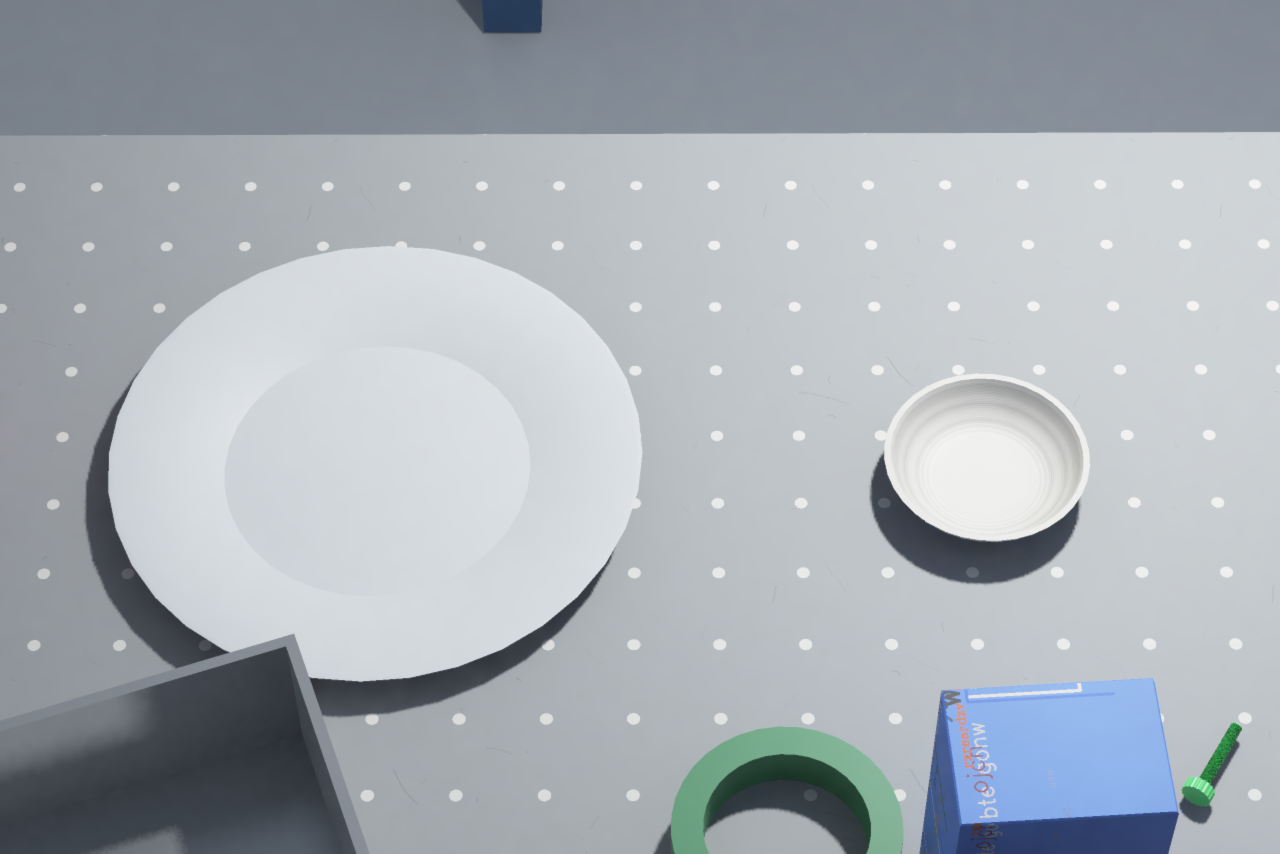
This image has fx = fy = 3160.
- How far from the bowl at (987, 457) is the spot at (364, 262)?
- Approx. 1.1 feet.
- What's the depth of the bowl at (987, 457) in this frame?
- Approx. 5.2 feet.
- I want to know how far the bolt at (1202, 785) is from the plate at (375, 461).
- Approx. 1.4 feet.
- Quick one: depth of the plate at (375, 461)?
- Approx. 5.2 feet.
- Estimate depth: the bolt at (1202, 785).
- Approx. 4.8 feet.
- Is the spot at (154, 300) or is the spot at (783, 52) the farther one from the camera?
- The spot at (783, 52).
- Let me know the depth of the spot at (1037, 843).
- Approx. 4.3 feet.
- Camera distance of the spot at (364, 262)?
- Approx. 5.4 feet.
